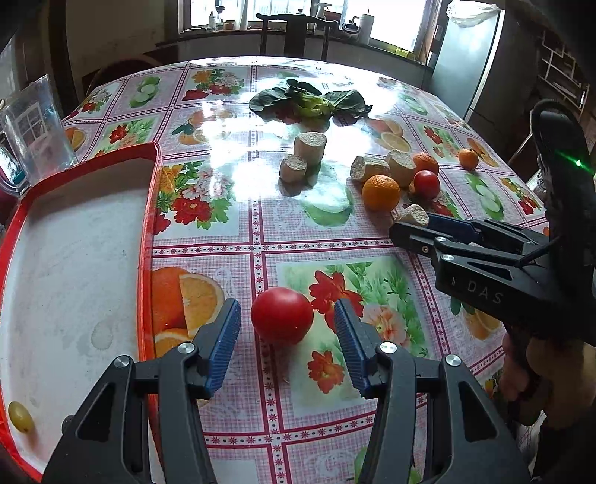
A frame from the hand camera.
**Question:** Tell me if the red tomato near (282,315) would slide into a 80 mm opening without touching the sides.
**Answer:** Yes

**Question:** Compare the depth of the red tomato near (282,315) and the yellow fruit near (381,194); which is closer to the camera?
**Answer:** The nearer one is the red tomato.

